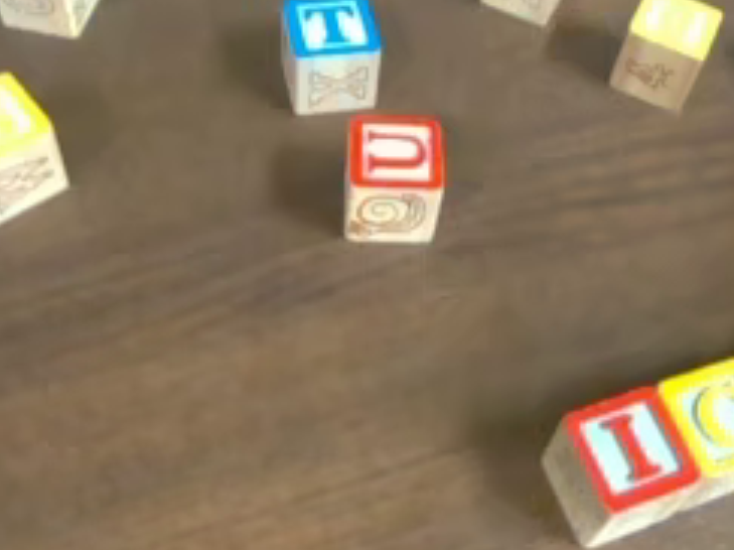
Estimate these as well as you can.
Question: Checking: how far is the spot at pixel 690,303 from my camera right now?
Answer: ~0.331m.

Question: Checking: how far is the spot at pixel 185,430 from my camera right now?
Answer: ~0.296m.

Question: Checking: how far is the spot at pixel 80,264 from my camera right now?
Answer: ~0.325m.

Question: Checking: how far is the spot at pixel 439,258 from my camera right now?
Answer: ~0.334m.

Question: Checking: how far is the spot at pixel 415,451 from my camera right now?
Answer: ~0.297m.

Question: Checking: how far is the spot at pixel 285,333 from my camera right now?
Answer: ~0.316m.

